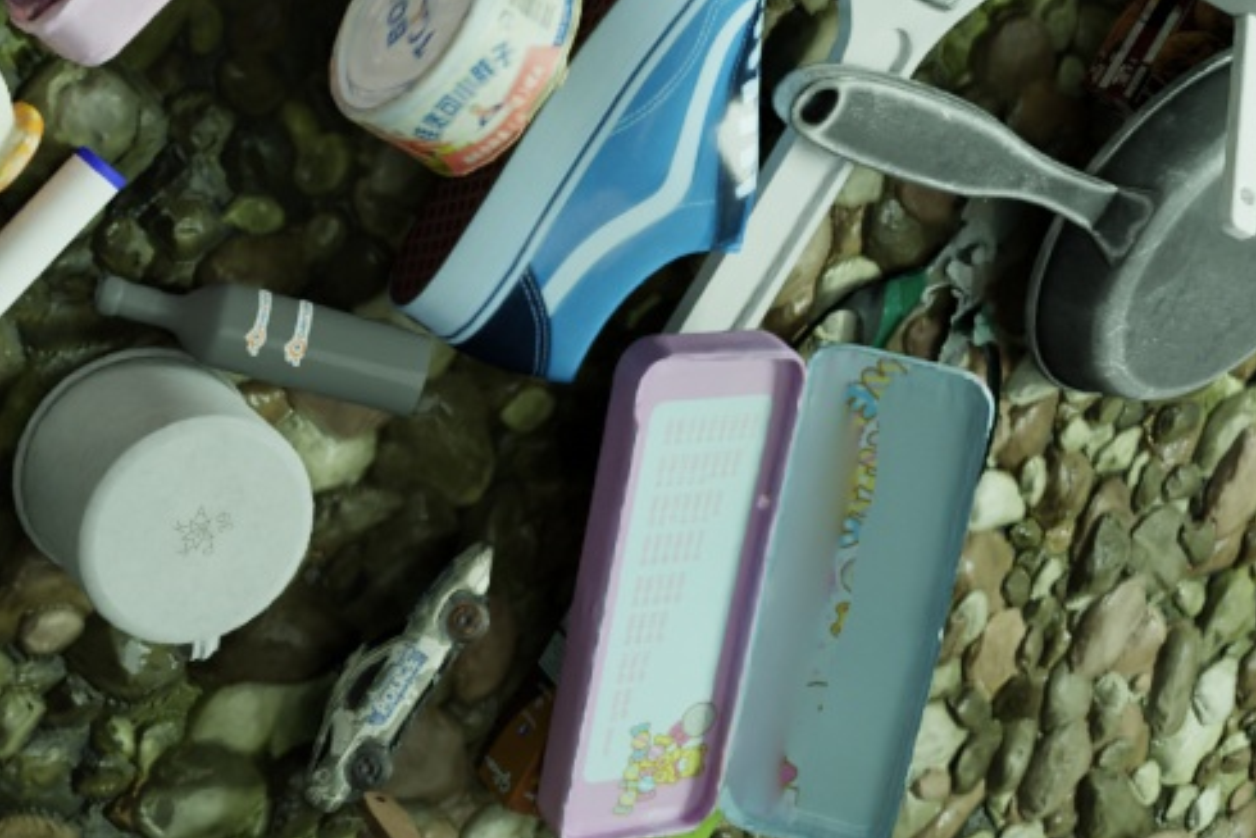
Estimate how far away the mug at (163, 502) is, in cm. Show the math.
Edge pixels: (57, 384), (269, 607)
Real size ≈ 10.4 cm
Size in the image = √((269 − 57)² + (607 − 384)²) = 308 px
Focal length ≈ 2350 px
Depth = focal length × real size ÷ size in the image = 2350 × 10.4 ÷ 308 = 79.4 cm
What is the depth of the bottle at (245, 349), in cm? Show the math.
Edge pixels: (95, 291), (428, 381)
Real size ≈ 11.8 cm
Size in the image = √((428 − 95)² + (381 − 291)²) = 345 px
Depth = focal length × real size ÷ size in the image = 2350 × 11.8 ÷ 345 = 80.4 cm
